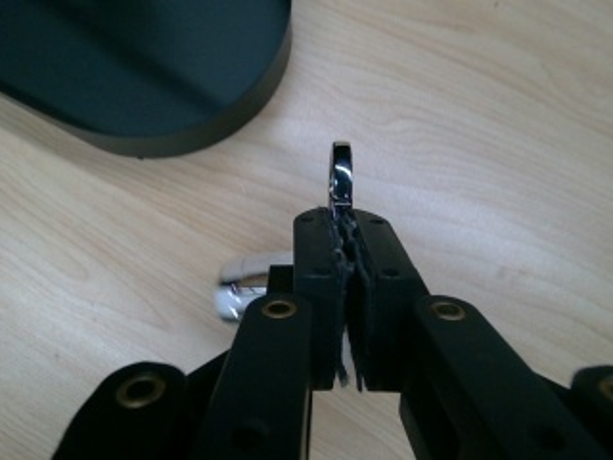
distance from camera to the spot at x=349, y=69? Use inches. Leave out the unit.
9.3
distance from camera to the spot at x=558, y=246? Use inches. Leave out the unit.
8.7
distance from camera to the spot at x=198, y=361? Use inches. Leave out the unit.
8.1
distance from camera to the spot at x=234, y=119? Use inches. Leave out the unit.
8.4
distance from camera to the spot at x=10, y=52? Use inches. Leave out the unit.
9.1
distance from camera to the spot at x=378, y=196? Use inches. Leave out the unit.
8.8
